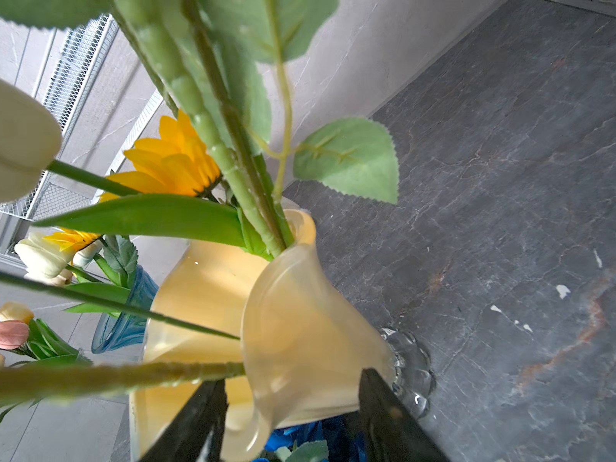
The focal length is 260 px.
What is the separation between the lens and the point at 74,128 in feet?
1.57

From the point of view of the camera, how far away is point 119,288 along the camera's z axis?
288mm

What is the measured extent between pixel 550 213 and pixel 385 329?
188mm

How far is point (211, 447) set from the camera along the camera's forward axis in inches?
2.82

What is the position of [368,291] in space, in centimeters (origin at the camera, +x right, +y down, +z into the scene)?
(7.6, 7.3, 33.7)

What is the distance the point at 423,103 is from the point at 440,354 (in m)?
0.35

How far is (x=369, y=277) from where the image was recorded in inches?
13.63

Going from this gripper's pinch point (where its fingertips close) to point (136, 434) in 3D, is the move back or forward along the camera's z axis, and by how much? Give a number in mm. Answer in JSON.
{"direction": "forward", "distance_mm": 27}

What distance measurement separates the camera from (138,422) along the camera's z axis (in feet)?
0.41

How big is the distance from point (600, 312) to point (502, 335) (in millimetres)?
64

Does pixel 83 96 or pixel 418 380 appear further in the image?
pixel 83 96

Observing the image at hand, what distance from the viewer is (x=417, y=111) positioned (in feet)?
1.39

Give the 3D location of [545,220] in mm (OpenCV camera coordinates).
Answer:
(219, -9, 249)

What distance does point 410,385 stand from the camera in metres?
0.26

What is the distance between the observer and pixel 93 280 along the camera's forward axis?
28.0 cm

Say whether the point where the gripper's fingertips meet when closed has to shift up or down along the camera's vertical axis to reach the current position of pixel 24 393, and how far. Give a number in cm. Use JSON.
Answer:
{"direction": "up", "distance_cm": 2.2}

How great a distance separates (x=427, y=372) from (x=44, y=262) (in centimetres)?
38.1

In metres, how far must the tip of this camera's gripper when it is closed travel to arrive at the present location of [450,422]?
0.21

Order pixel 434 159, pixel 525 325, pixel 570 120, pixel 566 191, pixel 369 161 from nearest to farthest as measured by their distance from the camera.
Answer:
pixel 369 161, pixel 525 325, pixel 566 191, pixel 570 120, pixel 434 159

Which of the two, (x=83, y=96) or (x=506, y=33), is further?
(x=83, y=96)

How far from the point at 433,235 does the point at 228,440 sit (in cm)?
29.2

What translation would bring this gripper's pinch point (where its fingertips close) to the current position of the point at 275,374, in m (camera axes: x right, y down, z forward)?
(-0.010, 0.004, 0.011)

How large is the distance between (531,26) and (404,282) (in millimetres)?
357

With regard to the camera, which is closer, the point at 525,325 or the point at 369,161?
the point at 369,161

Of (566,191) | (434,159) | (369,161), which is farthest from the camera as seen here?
(434,159)

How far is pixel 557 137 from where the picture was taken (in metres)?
0.28

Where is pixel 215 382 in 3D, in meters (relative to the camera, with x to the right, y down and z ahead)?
(-0.029, 0.044, 0.080)
